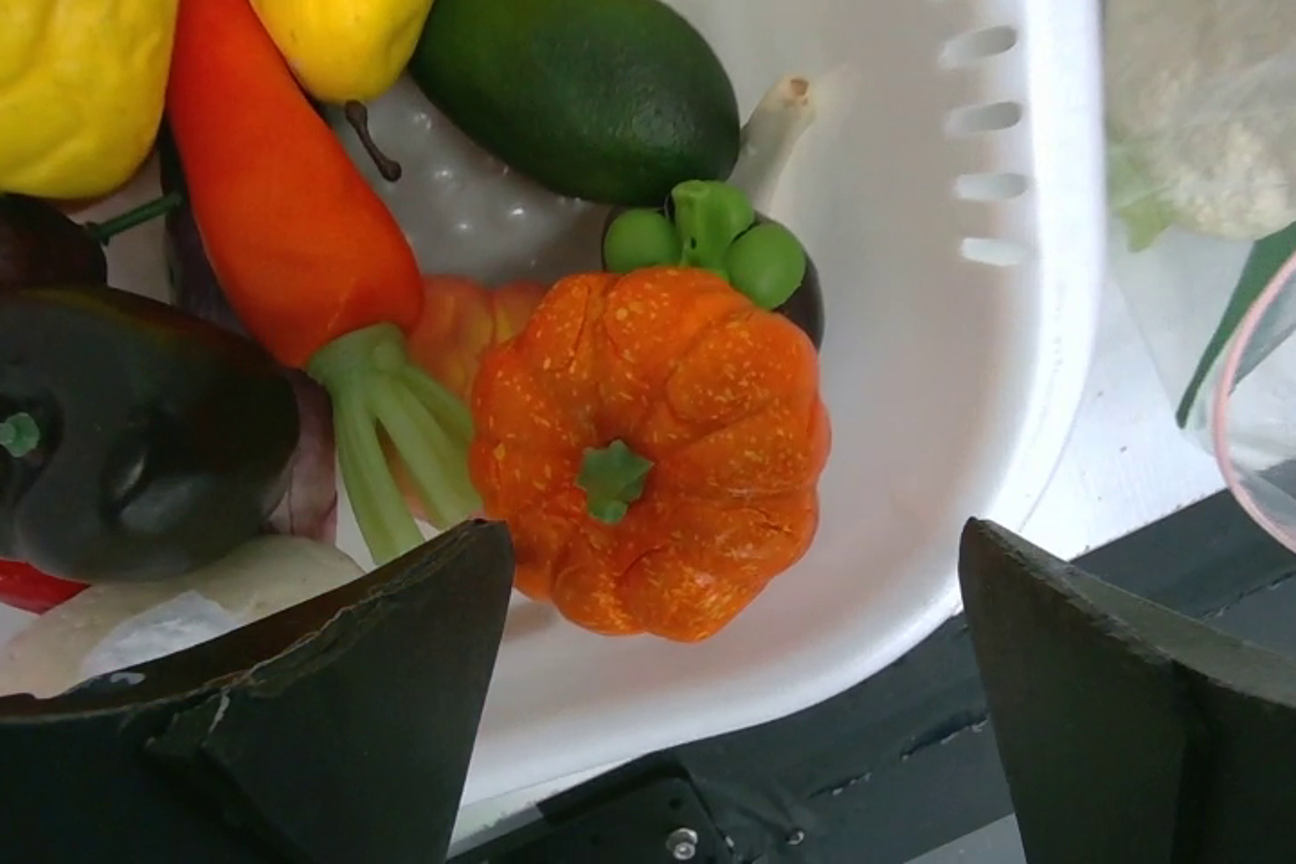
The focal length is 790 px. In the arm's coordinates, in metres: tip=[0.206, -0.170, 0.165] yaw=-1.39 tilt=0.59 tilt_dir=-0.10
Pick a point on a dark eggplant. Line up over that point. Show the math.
Dark eggplant: at (110, 434)
Going straight down, the gripper lands at: (727, 543)
Error right in the picture ≈ -0.109 m
Error up in the picture ≈ 0.023 m
Picture right, in the arm's axes = (cos(yaw), sin(yaw)) = (cos(-1.39), sin(-1.39)) = (0.180, -0.984)
Picture up, in the arm's axes = (-sin(yaw), cos(yaw)) = (0.984, 0.180)
Move = error right · picture right + error up · picture up = -0.109 · (0.180, -0.984) + 0.023 · (0.984, 0.180) = (0.003, 0.111) m
Target = tip + move = (0.206, -0.170) + (0.003, 0.111) = (0.209, -0.059) m
Length of the move = √(0.003² + 0.111²) = 0.111 m
Lined up before the move (within 0.02 m)? 0.111 ≥ 0.02, so no
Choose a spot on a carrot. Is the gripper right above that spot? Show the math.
Carrot: at (281, 197)
Going straight down, the gripper lands at: (727, 543)
Error right in the picture ≈ -0.087 m
Error up in the picture ≈ 0.064 m
Picture right, in the arm's axes = (cos(yaw), sin(yaw)) = (cos(-1.39), sin(-1.39)) = (0.180, -0.984)
Picture up, in the arm's axes = (-sin(yaw), cos(yaw)) = (0.984, 0.180)
Move = error right · picture right + error up · picture up = -0.087 · (0.180, -0.984) + 0.064 · (0.984, 0.180) = (0.047, 0.097) m
Target = tip + move = (0.206, -0.170) + (0.047, 0.097) = (0.253, -0.073) m
Length of the move = √(0.047² + 0.097²) = 0.108 m
Lined up (within 0.02 m)? 0.108 ≥ 0.02, so no
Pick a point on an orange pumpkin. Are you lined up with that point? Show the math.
Orange pumpkin: at (652, 452)
Going straight down, the gripper lands at: (727, 543)
Error right in the picture ≈ -0.013 m
Error up in the picture ≈ 0.018 m
Picture right, in the arm's axes = (cos(yaw), sin(yaw)) = (cos(-1.39), sin(-1.39)) = (0.180, -0.984)
Picture up, in the arm's axes = (-sin(yaw), cos(yaw)) = (0.984, 0.180)
Move = error right · picture right + error up · picture up = -0.013 · (0.180, -0.984) + 0.018 · (0.984, 0.180) = (0.015, 0.016) m
Target = tip + move = (0.206, -0.170) + (0.015, 0.016) = (0.221, -0.154) m
Length of the move = √(0.015² + 0.016²) = 0.022 m
Lined up (within 0.02 m)? 0.022 ≥ 0.02, so no
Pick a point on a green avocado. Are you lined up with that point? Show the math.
Green avocado: at (580, 92)
Going straight down, the gripper lands at: (727, 543)
Error right in the picture ≈ -0.023 m
Error up in the picture ≈ 0.087 m
Picture right, in the arm's axes = (cos(yaw), sin(yaw)) = (cos(-1.39), sin(-1.39)) = (0.180, -0.984)
Picture up, in the arm's axes = (-sin(yaw), cos(yaw)) = (0.984, 0.180)
Move = error right · picture right + error up · picture up = -0.023 · (0.180, -0.984) + 0.087 · (0.984, 0.180) = (0.081, 0.038) m
Target = tip + move = (0.206, -0.170) + (0.081, 0.038) = (0.287, -0.132) m
Length of the move = √(0.081² + 0.038²) = 0.089 m
Lined up (within 0.02 m)? 0.089 ≥ 0.02, so no
